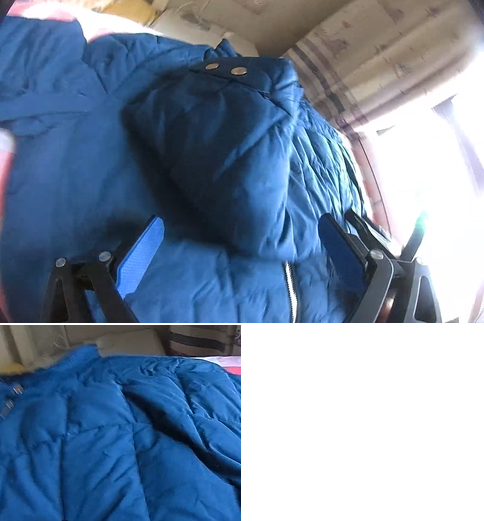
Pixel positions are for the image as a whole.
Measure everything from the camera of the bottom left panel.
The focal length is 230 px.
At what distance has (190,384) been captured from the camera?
0.611ft

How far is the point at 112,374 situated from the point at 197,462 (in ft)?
0.521

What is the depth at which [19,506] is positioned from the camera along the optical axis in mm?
132

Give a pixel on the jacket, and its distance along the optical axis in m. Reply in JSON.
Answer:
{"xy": [81, 458], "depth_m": 0.150}

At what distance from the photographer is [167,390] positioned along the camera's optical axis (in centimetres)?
18.0

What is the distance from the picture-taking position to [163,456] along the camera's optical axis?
0.443 ft

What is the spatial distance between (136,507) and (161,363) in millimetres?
179

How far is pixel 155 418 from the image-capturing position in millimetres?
158

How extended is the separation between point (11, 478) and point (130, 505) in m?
0.094

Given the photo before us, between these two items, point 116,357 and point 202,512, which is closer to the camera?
point 202,512

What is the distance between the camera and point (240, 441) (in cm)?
13.1

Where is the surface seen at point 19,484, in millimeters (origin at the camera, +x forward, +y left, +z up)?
(146, 72, -39)

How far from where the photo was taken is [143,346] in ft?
2.602

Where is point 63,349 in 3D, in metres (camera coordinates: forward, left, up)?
(0.930, 0.250, 0.319)

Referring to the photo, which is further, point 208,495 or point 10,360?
point 10,360

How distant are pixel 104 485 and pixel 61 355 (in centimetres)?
83.5

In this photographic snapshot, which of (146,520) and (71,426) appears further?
(71,426)

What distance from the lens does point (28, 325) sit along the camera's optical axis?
2.958 feet
